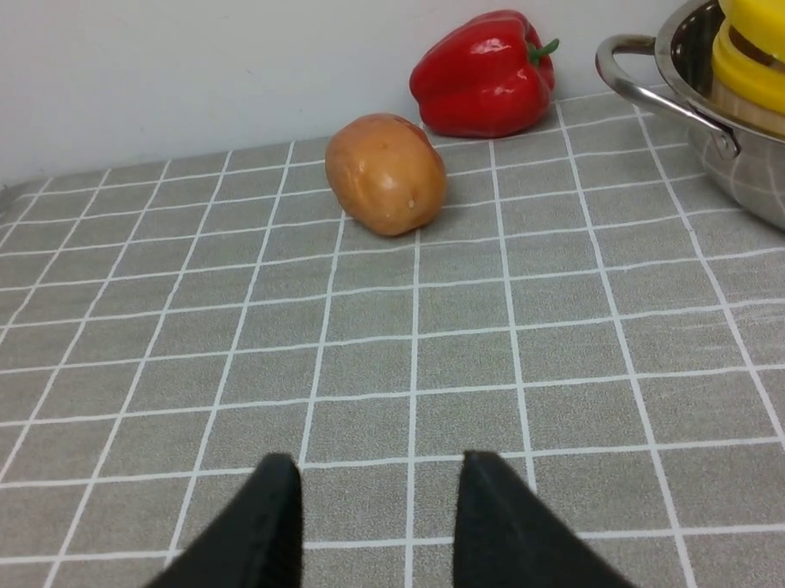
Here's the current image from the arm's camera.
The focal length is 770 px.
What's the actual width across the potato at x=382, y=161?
About 60 millimeters, judging by the image.
